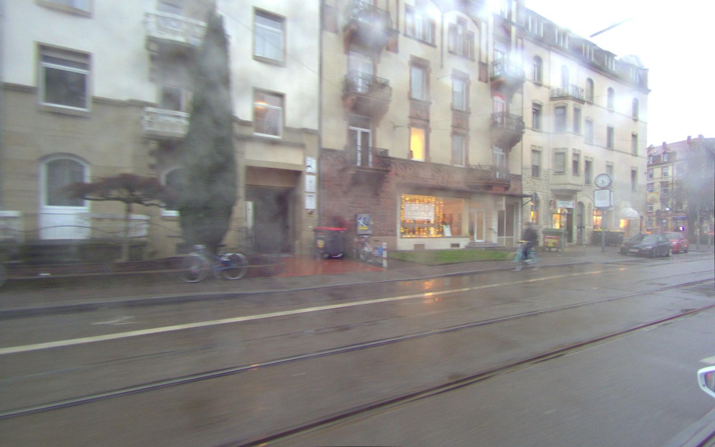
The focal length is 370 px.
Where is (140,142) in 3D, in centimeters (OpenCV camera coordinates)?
(-831, -303, 1388)

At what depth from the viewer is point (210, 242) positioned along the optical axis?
10560 millimetres

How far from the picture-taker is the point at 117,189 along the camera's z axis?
11.3m

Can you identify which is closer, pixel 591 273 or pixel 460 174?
pixel 591 273

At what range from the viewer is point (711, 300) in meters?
7.80

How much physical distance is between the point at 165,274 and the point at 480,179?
19644mm

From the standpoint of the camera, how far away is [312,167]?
17.8 meters

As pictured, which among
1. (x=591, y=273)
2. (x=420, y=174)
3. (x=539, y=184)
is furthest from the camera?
(x=539, y=184)

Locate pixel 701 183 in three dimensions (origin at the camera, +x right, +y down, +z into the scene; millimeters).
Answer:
(45562, -5432, 48964)

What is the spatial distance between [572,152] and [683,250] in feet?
35.7

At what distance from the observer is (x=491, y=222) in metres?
25.3

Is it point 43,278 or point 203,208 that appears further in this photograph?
point 203,208

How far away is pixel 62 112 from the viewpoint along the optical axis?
511 inches

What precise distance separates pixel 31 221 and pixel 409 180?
16827 millimetres

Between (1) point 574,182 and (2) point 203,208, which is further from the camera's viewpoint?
(1) point 574,182

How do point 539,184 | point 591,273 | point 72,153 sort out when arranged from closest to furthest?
point 591,273
point 72,153
point 539,184

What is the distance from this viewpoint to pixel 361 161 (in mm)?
22520

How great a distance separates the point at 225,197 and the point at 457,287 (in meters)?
6.92

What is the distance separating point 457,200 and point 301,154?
13.5 metres

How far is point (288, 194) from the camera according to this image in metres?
19.0

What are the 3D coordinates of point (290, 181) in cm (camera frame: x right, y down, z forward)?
(-346, -214, 1821)

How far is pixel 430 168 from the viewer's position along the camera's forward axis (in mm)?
22191

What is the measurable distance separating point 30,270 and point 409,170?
56.1 feet
